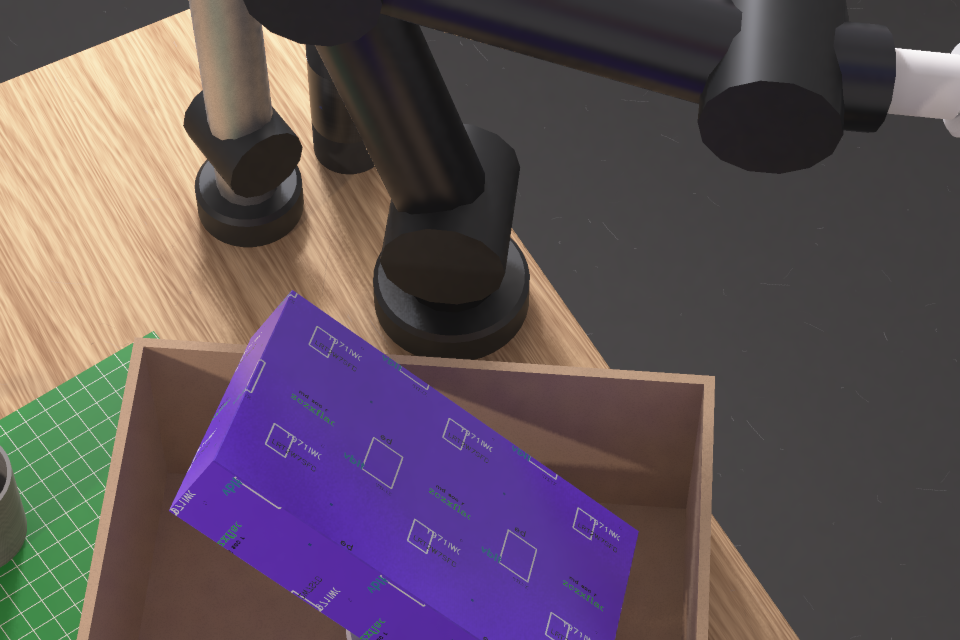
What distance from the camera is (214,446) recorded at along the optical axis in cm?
149.0

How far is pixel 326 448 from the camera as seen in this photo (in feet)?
5.022

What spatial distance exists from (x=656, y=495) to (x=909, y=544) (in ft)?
3.336

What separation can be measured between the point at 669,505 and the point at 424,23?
43.0cm

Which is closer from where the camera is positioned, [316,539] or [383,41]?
[316,539]

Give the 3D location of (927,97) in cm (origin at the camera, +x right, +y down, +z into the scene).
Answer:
(29.0, -14.4, 159.1)

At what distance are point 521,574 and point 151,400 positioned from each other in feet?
1.068

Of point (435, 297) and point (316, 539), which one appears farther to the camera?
point (435, 297)

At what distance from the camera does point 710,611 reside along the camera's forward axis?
69.41 inches

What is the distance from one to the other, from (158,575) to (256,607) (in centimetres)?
7.7

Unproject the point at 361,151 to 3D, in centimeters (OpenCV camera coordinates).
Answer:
(-9.5, -13.5, 196.9)

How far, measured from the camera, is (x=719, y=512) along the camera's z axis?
276.4 centimetres

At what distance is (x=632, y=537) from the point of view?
1.662 m

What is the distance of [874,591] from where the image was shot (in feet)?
8.883

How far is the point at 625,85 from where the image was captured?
122.97 inches

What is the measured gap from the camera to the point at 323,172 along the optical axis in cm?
199.1

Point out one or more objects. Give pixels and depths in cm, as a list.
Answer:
- box (395,499): 153.9 cm

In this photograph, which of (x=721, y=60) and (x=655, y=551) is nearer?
(x=721, y=60)
